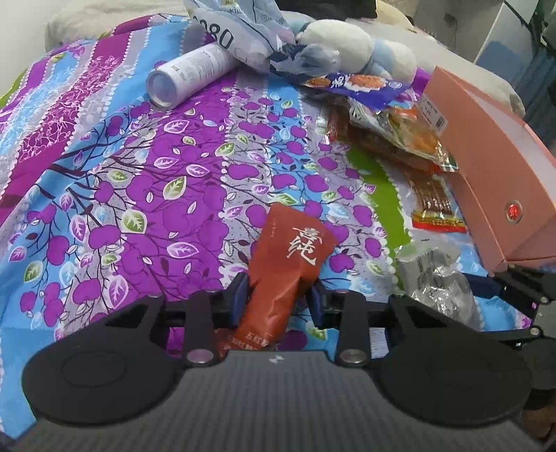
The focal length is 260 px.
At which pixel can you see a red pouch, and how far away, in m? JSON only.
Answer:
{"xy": [295, 250], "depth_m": 0.145}

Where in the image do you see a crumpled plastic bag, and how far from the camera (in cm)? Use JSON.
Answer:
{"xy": [243, 31], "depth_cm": 28.4}

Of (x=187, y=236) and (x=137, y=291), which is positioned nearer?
(x=137, y=291)

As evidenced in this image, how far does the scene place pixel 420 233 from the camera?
244mm

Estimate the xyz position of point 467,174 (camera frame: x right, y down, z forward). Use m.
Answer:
(0.250, -0.058, 0.272)

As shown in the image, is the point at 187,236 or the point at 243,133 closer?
the point at 187,236

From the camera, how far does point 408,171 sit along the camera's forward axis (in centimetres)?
29.4

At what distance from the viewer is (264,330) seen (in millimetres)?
114

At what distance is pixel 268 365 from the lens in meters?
0.06

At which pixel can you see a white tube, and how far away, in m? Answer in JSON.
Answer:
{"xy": [187, 74], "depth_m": 0.267}

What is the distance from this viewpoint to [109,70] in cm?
31.0

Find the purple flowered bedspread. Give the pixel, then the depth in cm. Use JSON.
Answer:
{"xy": [145, 180], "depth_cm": 20.4}

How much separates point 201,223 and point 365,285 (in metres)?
0.13

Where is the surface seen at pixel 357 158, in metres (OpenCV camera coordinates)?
(0.095, -0.071, 0.293)

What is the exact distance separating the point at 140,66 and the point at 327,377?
1.466 ft

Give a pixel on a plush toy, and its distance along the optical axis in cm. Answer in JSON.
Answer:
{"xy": [347, 45], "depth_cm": 34.6}

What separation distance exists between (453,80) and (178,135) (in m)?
0.38

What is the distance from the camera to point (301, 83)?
358 mm

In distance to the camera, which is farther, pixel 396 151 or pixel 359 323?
pixel 396 151

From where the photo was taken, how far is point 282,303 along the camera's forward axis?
12.2 cm

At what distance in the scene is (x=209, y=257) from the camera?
0.18 meters

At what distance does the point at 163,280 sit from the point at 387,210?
0.21 meters
